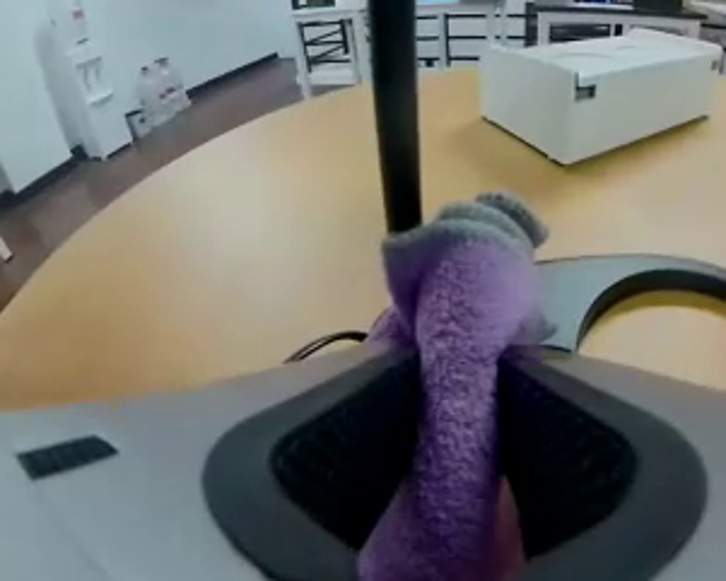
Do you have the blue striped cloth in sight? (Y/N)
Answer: N
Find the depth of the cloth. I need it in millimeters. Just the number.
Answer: 96
